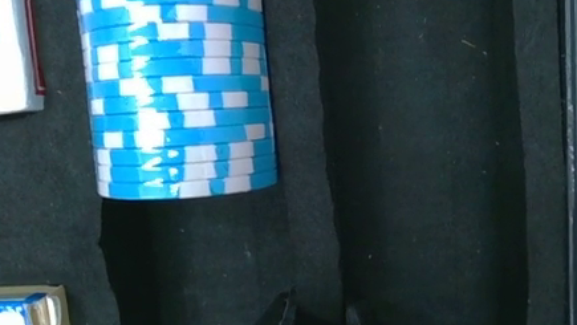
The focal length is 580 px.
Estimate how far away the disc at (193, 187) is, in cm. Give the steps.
Real size ≈ 3.8 cm
Opposite edges: (98, 193), (276, 182)
Size in the image = √((276 − 98)² + (193 − 182)²) = 178 px
Depth = focal length × real size / size in the image = 580 × 3.8 / 178 = 12.4 cm
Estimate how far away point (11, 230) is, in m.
0.145
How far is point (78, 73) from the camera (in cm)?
13.9
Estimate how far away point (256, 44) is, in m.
0.127
